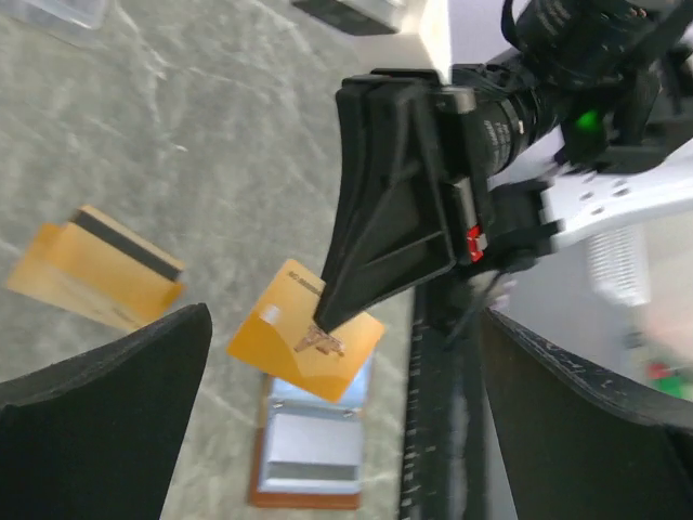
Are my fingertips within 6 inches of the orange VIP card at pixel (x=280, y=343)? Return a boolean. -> True
